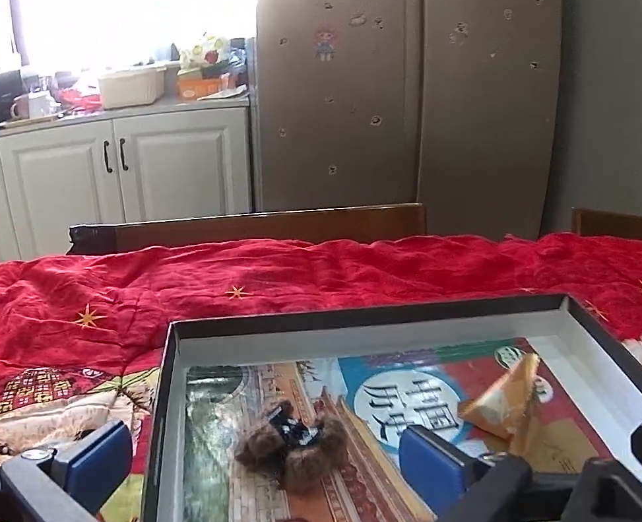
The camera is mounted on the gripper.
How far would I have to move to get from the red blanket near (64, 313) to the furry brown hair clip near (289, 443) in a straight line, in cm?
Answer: About 27.0 cm
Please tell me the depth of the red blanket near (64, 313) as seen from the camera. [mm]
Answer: About 398 mm
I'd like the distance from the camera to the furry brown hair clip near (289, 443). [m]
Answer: About 0.242 m
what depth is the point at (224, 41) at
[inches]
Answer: About 66.1 in
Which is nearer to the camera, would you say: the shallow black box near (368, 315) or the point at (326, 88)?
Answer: The shallow black box near (368, 315)
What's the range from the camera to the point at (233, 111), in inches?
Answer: About 62.4 in
